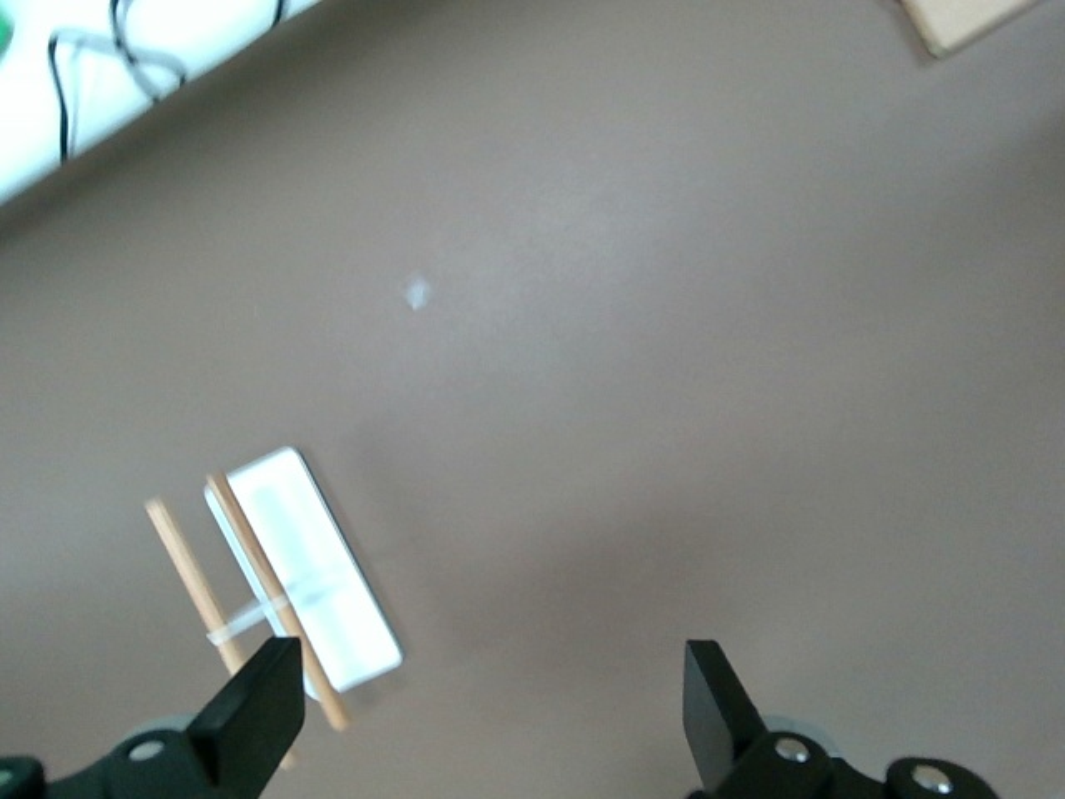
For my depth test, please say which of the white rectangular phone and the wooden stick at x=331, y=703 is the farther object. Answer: the white rectangular phone
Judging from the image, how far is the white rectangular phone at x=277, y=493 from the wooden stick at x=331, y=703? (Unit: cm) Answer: 20.7 cm
